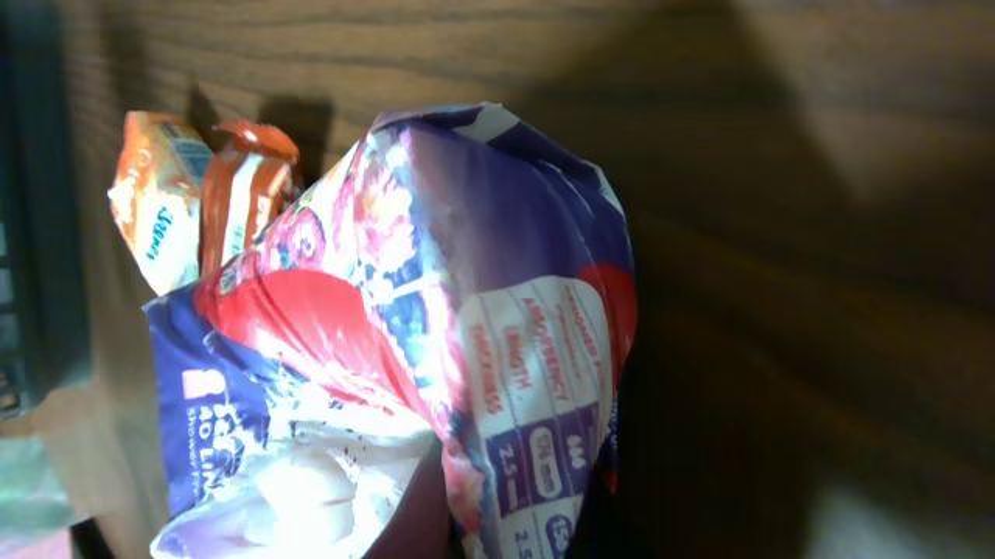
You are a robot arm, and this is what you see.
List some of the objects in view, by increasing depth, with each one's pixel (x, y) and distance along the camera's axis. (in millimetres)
brown candy wrapper: [257, 176], 169 mm
orange snack packet: [154, 194], 193 mm

